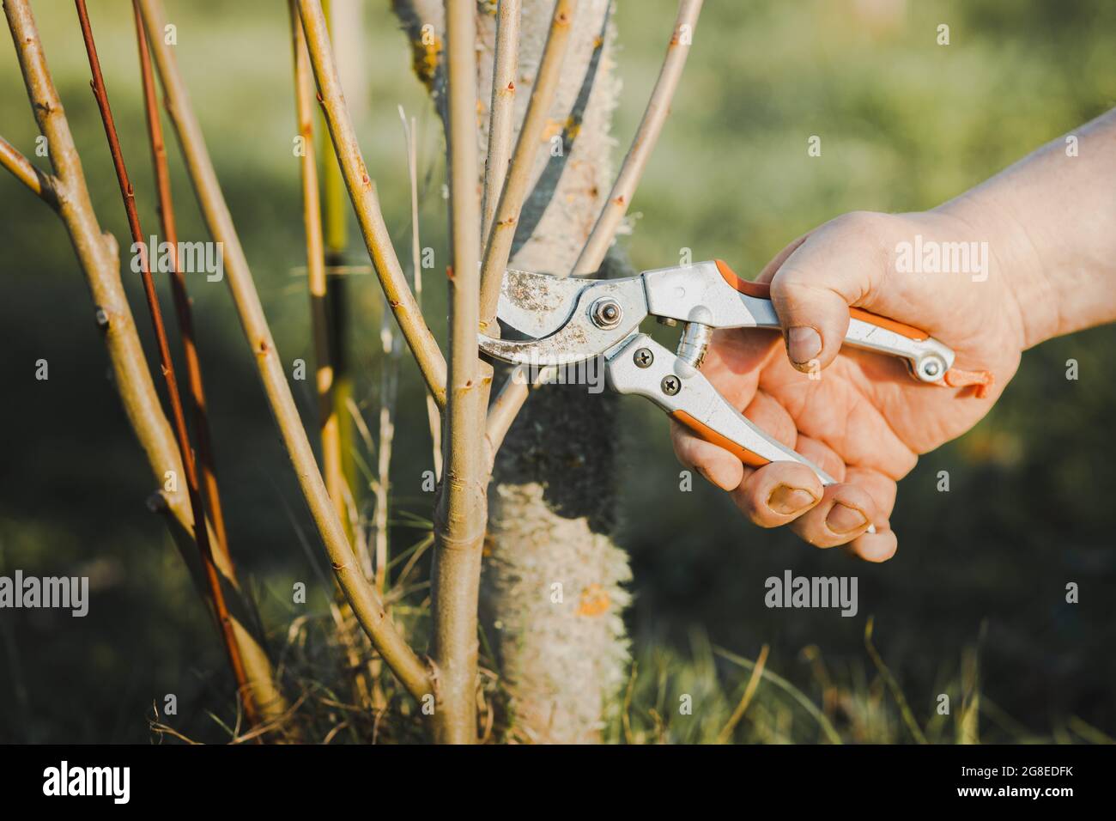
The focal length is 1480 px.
Determine whether the pruning shears is wider than 100 millimetres. No.
Which is the longer object end to end, the secateur blade near (566, 319) or the pruning shears? The pruning shears.
What's the camera's distance to the orange handle grip near (854, 313), in mm? Roughly is fine. Say it as you would aloud. Six hundred twenty-five millimetres.
dist the orange handle grip near (854, 313) to the pruning shears near (666, 371), in mm? Roughly is fine. Say it as you would aloud. Eighty-eight millimetres.
How long is the curved metal blade near (579, 329) at its longest point, in mm? Roughly is fine. Say it as you would aloud. Sixty-seven millimetres.
How far away from the viewer does the pruning shears sit, in mm? Roughly is fine. Say it as you would aloud. Six hundred two millimetres.
